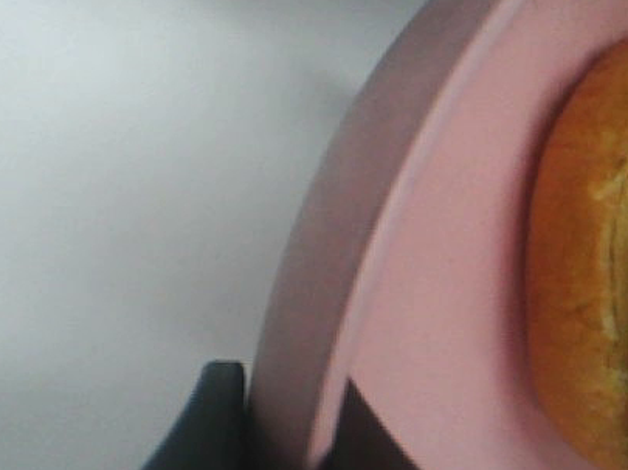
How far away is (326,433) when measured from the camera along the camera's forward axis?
91 mm

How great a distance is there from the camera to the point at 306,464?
0.091 metres

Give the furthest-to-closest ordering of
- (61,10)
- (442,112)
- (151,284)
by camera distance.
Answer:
(151,284) > (61,10) > (442,112)

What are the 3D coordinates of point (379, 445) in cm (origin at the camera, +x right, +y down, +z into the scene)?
(0.7, 2.4, 9.1)

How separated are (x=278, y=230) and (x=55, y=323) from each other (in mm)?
89

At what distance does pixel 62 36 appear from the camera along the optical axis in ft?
0.720

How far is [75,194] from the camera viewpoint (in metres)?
0.231

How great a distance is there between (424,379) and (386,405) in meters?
0.011

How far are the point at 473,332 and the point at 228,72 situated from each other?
0.464 ft

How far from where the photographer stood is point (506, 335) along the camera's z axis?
0.529 feet

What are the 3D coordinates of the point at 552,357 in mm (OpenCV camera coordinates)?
(46, 24, 155)

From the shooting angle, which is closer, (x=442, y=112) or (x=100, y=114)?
(x=442, y=112)

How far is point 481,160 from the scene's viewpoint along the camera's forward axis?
0.148 metres

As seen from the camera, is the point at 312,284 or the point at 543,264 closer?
the point at 312,284

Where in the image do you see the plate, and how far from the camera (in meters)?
(452, 261), 0.147 meters

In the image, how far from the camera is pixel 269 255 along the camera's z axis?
28.5 cm

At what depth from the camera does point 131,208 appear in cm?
24.4
